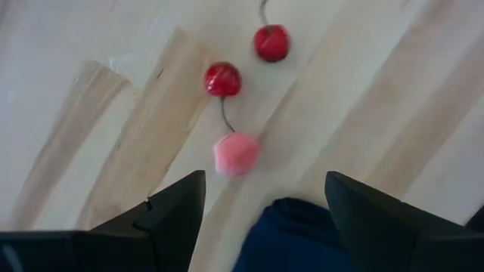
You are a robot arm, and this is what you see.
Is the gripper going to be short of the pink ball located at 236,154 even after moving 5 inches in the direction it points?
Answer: Nope
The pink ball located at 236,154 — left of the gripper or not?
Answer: Yep
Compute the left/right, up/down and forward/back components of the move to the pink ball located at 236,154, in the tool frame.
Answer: Left 0.7 inches / down 0.9 inches / forward 3.3 inches
